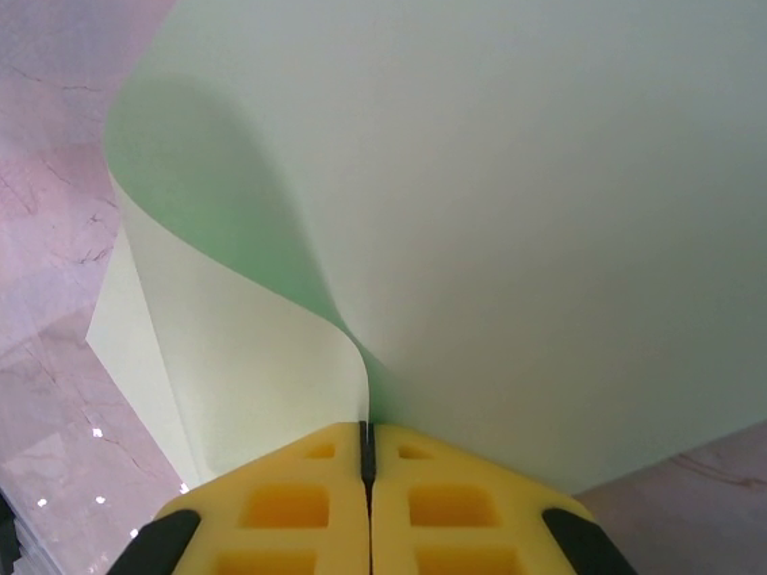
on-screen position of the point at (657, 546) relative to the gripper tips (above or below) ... below
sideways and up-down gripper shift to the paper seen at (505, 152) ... right 1.6 cm / up 5.5 cm
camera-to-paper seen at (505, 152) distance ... 6.3 cm
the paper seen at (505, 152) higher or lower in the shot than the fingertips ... higher
